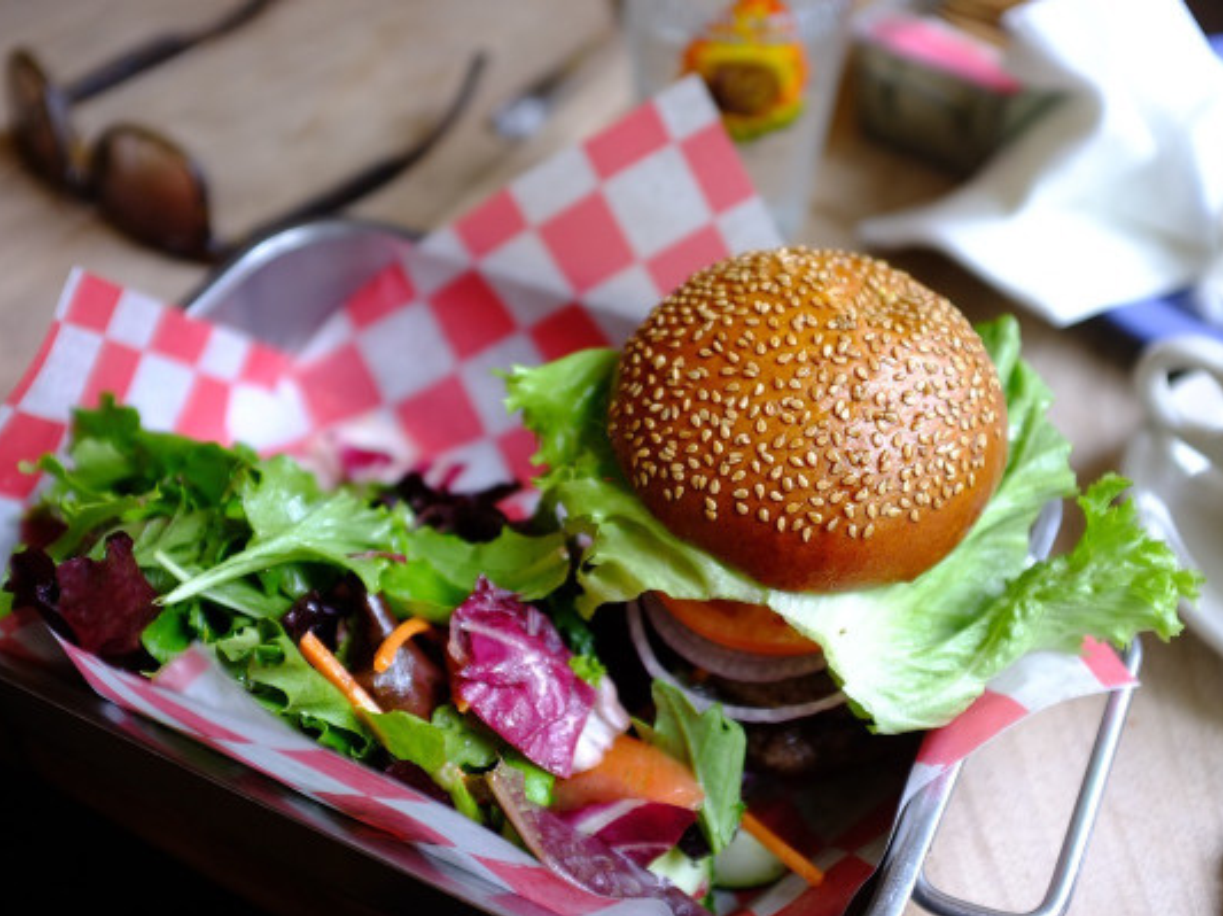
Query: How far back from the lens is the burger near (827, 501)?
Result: 48.1 cm
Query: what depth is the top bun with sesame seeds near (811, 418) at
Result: 48.5 cm
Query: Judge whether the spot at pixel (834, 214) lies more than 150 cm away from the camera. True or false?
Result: False
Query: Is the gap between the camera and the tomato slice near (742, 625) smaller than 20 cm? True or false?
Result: False
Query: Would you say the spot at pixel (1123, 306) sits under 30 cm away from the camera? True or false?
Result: False
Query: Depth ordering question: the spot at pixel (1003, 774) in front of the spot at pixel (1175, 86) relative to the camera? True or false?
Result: True
